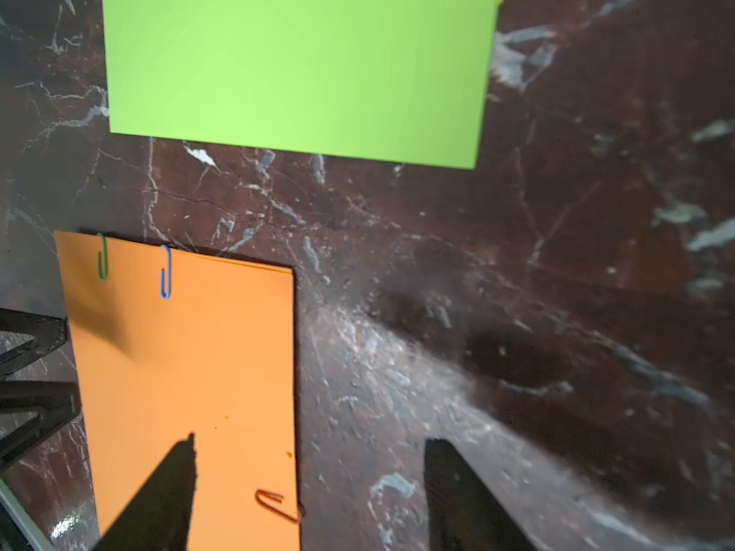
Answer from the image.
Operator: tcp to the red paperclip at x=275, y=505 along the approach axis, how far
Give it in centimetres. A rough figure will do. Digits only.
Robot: 3
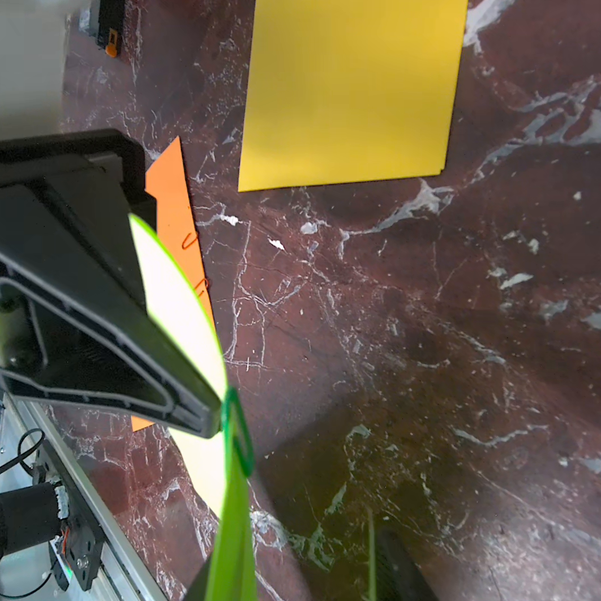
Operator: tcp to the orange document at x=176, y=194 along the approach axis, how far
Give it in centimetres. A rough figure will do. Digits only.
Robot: 27
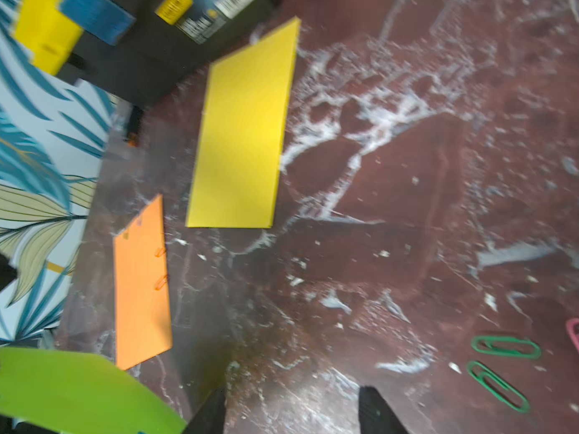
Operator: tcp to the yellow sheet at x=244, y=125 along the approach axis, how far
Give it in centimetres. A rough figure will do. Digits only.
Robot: 28
